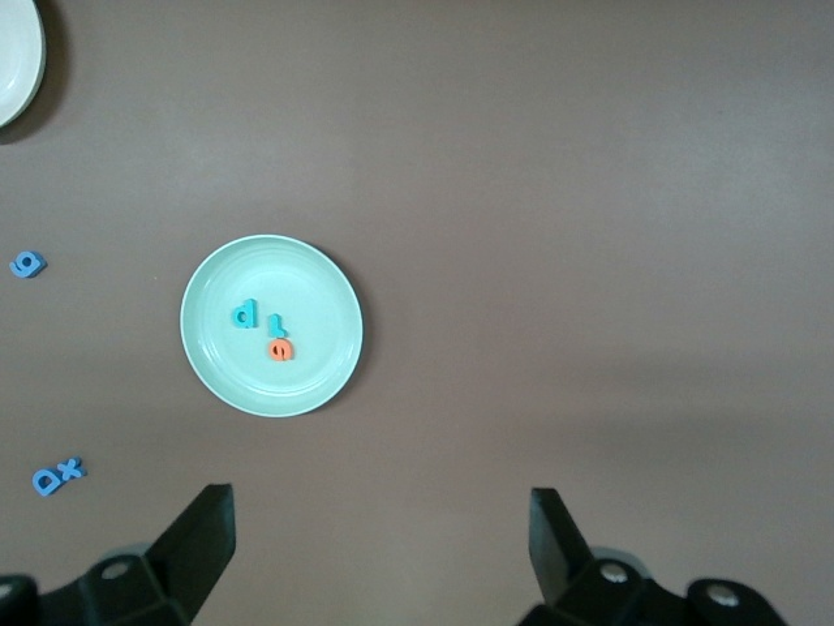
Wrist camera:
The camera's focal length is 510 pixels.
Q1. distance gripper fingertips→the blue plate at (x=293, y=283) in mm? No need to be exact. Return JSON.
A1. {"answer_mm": 420}

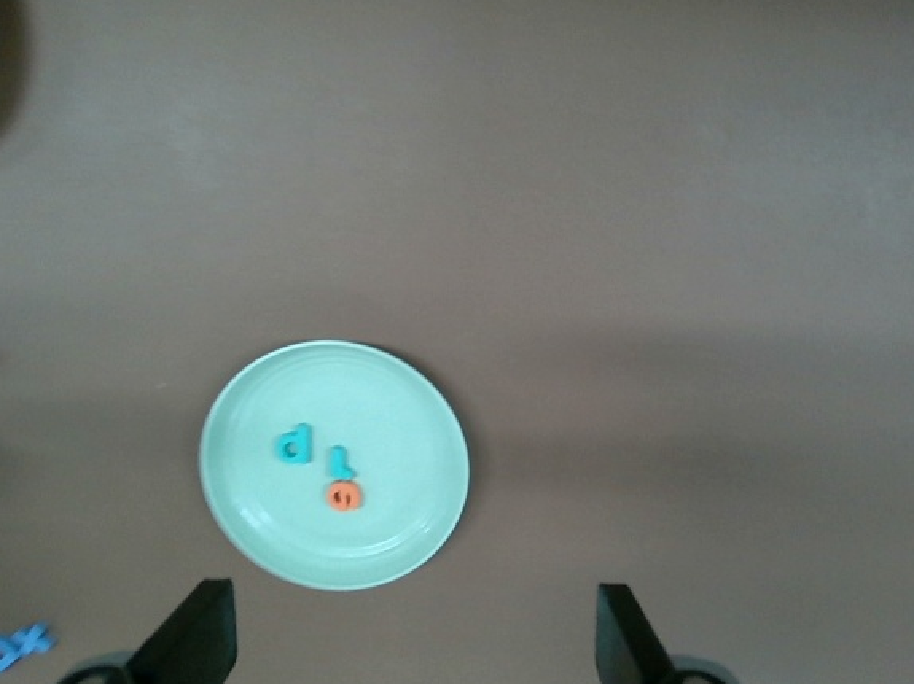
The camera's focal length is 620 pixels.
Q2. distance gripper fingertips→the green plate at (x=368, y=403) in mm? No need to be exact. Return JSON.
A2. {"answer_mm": 312}

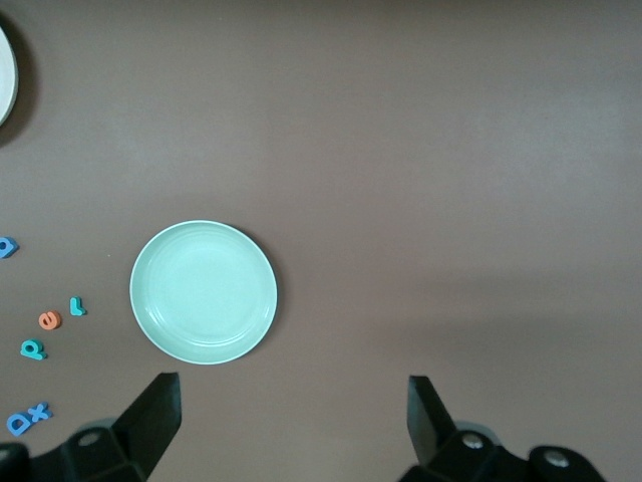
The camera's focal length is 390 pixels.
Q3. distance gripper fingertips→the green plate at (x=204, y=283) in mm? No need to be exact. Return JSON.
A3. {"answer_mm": 408}

